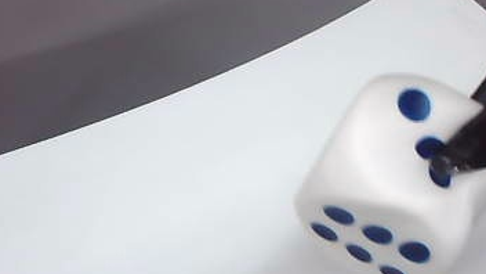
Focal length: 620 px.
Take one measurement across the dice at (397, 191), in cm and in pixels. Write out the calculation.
Actual span ≈ 10.4 cm
Opposite edges: (346, 265), (465, 94)
Span in pixels = sqrt((465 - 346)^2 + (265 - 94)^2) = 208 px
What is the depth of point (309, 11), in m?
1.11
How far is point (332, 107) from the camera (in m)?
0.53
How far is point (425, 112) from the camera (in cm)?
28.5
